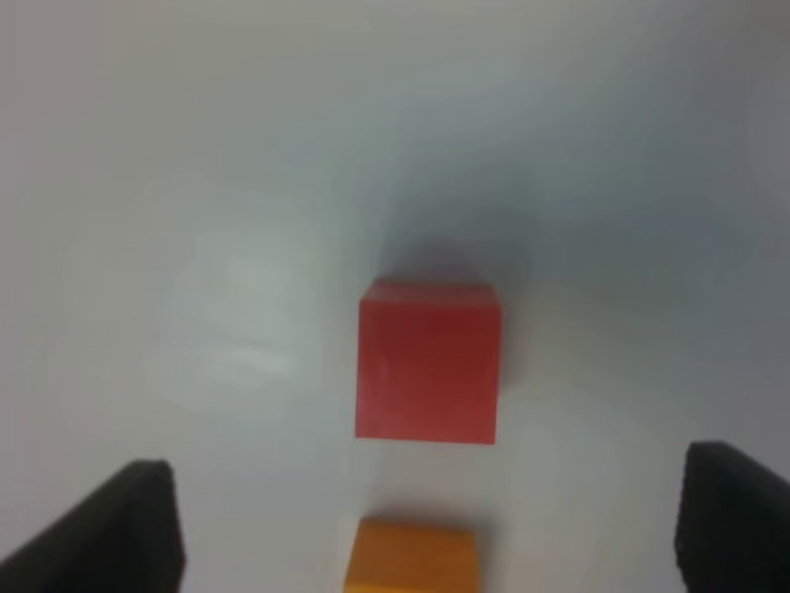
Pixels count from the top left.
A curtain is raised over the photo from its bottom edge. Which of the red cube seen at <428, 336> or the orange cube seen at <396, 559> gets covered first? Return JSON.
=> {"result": "the orange cube"}
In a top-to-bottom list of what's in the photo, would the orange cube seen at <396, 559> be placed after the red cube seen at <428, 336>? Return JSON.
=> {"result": "yes"}
